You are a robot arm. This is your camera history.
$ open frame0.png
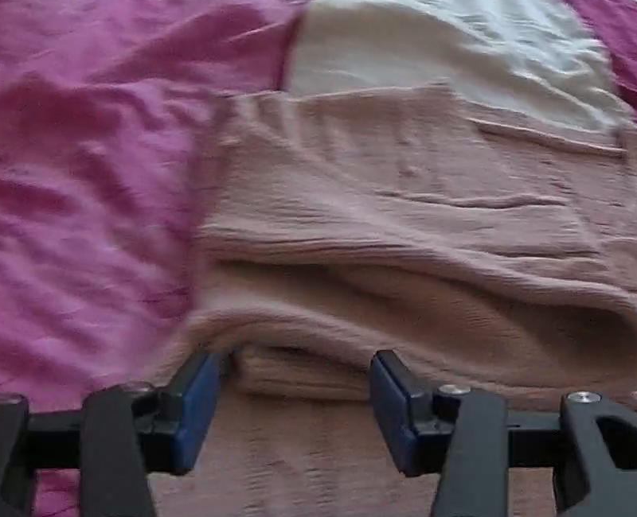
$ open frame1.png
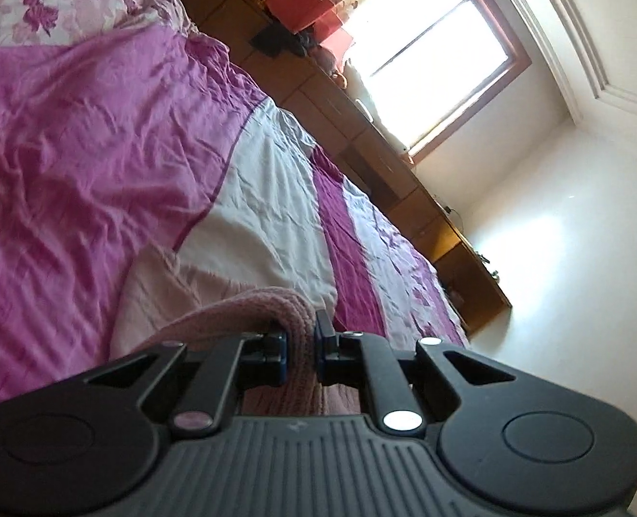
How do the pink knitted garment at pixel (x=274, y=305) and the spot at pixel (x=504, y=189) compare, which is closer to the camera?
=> the pink knitted garment at pixel (x=274, y=305)
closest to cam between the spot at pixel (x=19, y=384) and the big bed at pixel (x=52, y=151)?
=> the spot at pixel (x=19, y=384)
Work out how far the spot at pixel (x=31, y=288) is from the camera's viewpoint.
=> about 8.3 inches
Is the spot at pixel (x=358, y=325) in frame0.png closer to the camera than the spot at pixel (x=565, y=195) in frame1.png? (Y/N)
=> Y
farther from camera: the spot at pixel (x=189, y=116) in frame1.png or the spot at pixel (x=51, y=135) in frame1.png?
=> the spot at pixel (x=189, y=116) in frame1.png
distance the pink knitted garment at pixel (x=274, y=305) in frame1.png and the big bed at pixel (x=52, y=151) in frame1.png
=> about 13.0 inches
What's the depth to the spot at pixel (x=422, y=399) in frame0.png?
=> about 4.1 inches
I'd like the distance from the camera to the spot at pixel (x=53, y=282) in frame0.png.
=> about 9.2 inches
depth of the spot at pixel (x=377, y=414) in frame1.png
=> about 2.5 inches
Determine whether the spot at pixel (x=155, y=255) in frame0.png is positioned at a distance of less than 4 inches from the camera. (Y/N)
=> N
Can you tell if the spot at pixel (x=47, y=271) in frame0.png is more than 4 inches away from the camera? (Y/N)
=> Y
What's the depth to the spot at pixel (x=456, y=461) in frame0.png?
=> about 3.1 inches
